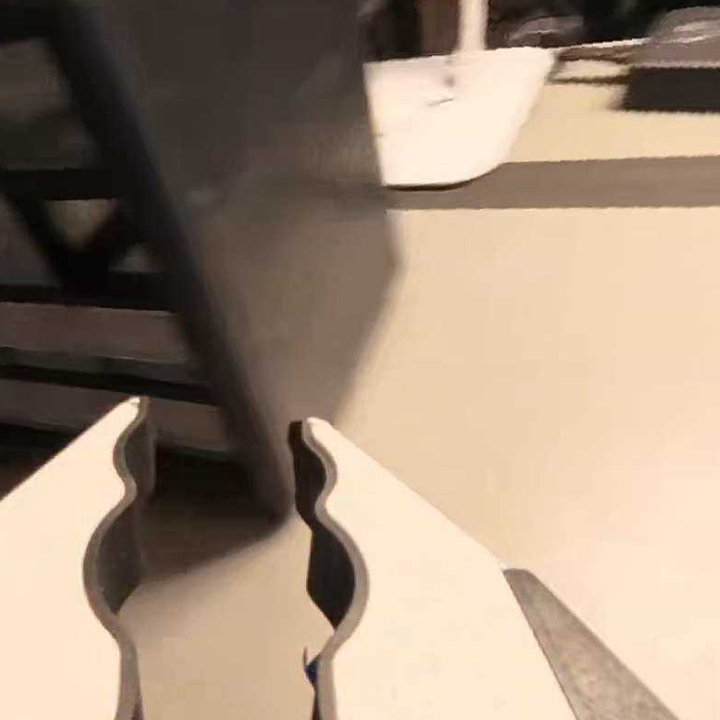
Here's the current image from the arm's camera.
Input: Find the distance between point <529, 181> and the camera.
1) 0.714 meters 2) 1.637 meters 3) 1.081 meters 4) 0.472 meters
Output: 4
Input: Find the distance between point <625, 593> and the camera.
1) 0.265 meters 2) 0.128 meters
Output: 1
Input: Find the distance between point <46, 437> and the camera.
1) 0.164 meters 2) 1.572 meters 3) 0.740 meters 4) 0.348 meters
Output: 4
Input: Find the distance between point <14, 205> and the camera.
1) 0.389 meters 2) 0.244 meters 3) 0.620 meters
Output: 2
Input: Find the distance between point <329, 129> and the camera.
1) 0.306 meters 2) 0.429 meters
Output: 1
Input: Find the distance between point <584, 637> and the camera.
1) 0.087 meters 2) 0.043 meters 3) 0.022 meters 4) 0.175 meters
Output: 1
